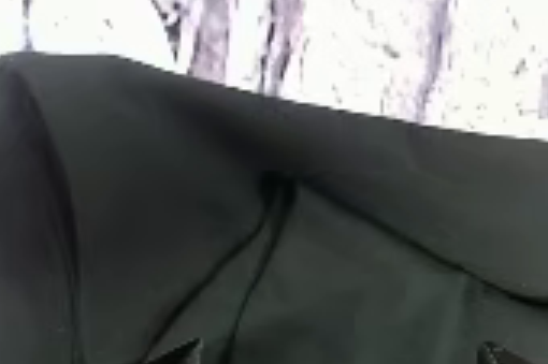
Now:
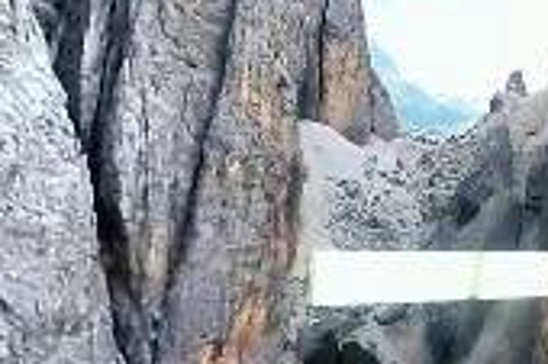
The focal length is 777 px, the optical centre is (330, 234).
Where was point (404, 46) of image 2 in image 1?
out of view
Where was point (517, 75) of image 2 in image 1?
out of view
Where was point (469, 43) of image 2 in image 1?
out of view
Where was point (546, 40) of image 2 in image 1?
out of view
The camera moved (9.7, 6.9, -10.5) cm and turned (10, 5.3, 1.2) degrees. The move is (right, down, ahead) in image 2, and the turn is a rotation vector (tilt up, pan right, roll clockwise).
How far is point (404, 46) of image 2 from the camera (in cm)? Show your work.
Match in image 1: out of view, so can't triangulate
Estimated depth ≈ 46.1 cm
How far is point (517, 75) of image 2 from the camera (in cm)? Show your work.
Match in image 1: out of view, so can't triangulate
Estimated depth ≈ 51.4 cm
